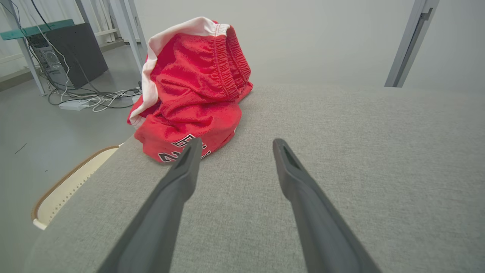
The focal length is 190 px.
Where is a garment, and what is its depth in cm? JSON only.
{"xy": [196, 84], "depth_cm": 25.3}
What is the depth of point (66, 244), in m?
0.186
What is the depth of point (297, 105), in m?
0.348
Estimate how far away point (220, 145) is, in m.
0.254
